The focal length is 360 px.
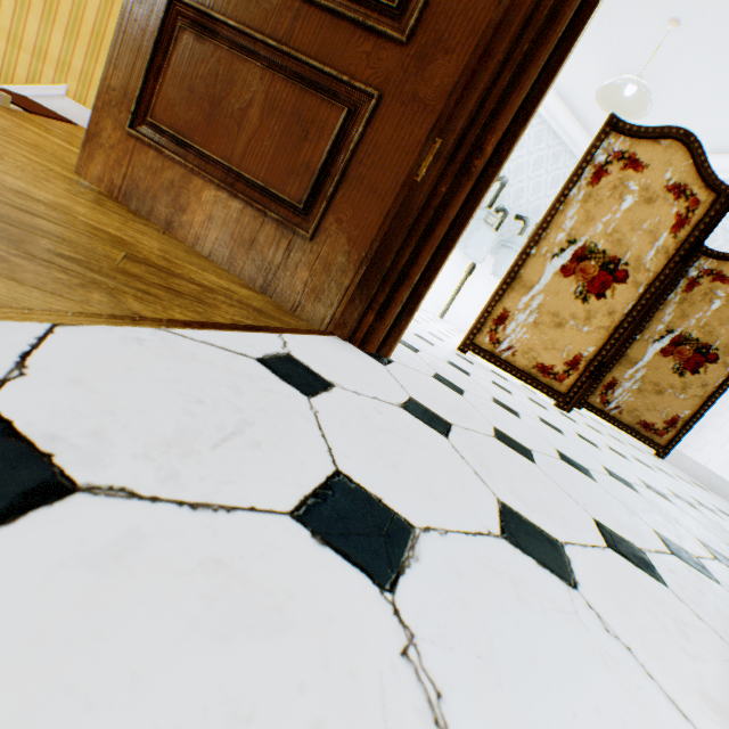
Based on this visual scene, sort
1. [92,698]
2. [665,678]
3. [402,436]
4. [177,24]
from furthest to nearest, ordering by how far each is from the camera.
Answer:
1. [177,24]
2. [402,436]
3. [665,678]
4. [92,698]

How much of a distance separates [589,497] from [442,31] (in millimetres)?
1452

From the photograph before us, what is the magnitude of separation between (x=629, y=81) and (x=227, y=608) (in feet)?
14.6

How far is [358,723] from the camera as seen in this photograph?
28cm

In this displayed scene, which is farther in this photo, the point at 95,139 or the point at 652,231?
the point at 652,231

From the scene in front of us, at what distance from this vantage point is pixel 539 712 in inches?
14.5

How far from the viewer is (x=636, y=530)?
109 centimetres

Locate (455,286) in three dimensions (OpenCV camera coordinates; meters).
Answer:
(1.41, -1.21, 5.66)

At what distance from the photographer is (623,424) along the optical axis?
376cm

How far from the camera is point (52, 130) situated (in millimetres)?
2189

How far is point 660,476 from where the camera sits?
247 cm

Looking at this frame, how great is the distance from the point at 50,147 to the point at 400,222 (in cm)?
172

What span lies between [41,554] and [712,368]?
483 cm

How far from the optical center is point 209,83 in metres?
1.25

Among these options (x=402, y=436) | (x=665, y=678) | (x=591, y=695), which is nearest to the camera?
(x=591, y=695)

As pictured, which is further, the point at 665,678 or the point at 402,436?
the point at 402,436

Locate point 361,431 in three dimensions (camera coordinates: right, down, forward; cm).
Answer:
(-1, 13, 73)

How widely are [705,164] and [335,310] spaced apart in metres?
2.91

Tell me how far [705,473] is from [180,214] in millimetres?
4793

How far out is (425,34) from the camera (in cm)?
105

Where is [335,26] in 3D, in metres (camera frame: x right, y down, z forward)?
(-0.09, -1.03, 1.11)

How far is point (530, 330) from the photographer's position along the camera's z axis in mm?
2834

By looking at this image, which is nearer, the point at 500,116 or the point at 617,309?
the point at 500,116
